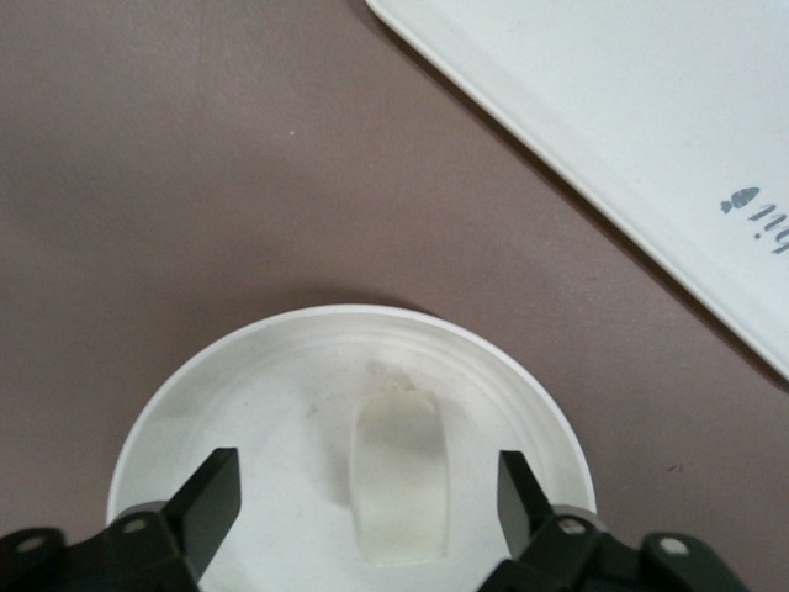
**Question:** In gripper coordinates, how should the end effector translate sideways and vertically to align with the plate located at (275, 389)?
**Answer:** In the gripper's frame, pointing the fingers straight at the plate located at (275, 389) calls for a shift of 4.1 centimeters left and 2.2 centimeters up.

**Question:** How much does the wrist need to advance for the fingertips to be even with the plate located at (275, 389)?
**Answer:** The gripper's remaining advance to be level with the plate located at (275, 389) is 3.8 centimeters.

